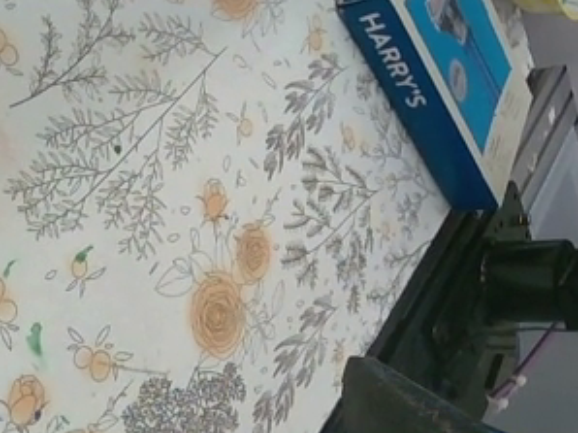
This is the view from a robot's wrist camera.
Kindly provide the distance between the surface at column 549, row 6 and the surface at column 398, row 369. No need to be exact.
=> 333 mm.
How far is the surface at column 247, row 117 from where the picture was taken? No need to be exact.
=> 399 mm.
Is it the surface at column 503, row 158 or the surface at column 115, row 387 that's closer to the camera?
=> The surface at column 115, row 387.
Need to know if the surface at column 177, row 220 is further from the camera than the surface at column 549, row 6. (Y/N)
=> N.
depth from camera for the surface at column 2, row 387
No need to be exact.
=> 266 mm.
